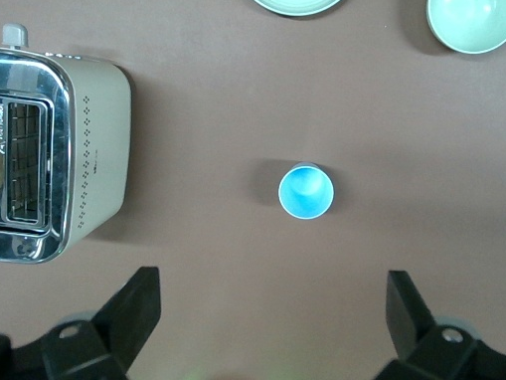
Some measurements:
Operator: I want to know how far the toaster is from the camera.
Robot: Close to 441 mm.
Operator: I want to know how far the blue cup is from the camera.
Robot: Close to 624 mm.
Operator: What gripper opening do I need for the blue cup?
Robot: About 82 mm, judging by the image.
